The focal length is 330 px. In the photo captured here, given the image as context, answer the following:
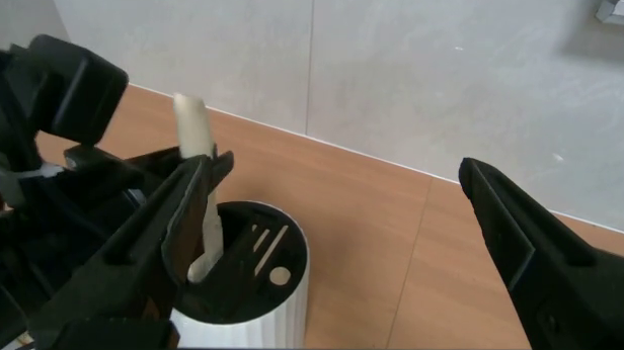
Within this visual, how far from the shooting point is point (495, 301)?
48.1 cm

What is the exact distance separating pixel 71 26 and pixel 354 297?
1.002m

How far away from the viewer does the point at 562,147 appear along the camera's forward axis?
0.555 metres

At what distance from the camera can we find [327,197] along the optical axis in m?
0.640

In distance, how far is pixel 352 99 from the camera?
66.6 centimetres

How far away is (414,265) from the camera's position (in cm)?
52.6

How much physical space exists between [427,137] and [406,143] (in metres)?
0.045

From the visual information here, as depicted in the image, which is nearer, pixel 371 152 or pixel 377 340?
pixel 377 340

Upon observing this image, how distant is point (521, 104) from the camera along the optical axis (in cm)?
54.2

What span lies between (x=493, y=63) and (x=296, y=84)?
369 mm

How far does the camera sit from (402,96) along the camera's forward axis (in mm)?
620

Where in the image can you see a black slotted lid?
(264,271)

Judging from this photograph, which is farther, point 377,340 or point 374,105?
point 374,105

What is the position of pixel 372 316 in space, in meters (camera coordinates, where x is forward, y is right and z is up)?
(0.455, 0.083, -0.195)

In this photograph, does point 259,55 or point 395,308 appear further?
point 259,55

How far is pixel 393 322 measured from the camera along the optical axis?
450 millimetres

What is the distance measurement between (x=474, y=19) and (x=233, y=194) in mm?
501

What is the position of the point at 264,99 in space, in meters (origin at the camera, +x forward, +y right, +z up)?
(0.758, -0.108, 0.173)
